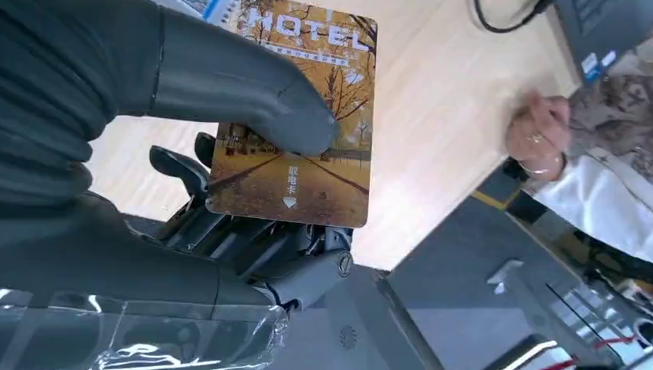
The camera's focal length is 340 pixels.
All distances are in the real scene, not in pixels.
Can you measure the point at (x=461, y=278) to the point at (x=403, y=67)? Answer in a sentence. The Euclidean distance from the point at (x=461, y=278) to the point at (x=403, y=67) measures 289.3 centimetres.
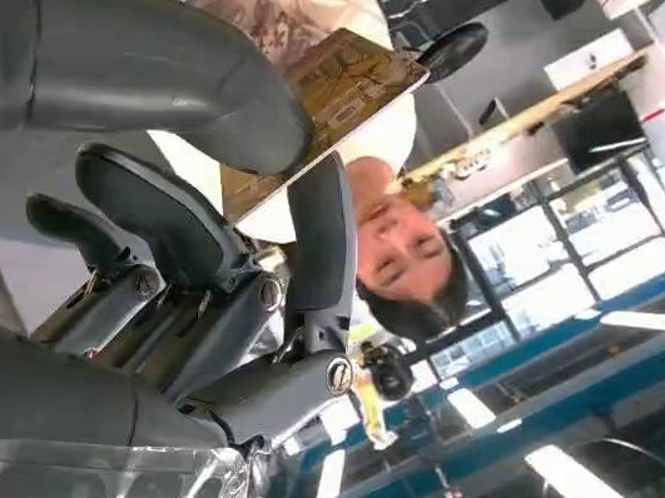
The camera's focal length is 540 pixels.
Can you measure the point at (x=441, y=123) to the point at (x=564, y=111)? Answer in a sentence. The Euclidean distance from the point at (x=441, y=123) to the point at (x=564, y=111) measures 64.8 centimetres.
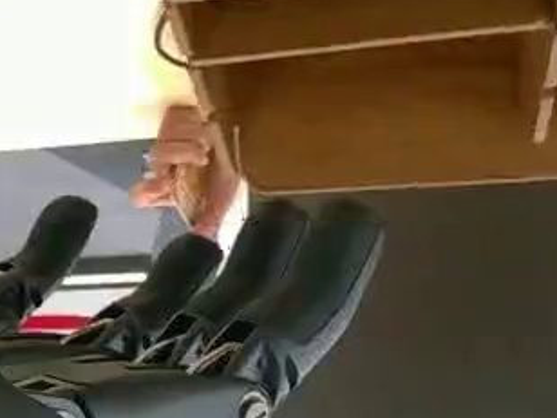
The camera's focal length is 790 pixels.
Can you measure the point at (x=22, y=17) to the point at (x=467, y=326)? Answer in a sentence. The Euclidean distance from the point at (x=22, y=17) to the point at (x=467, y=326) measures 29.9 centimetres.
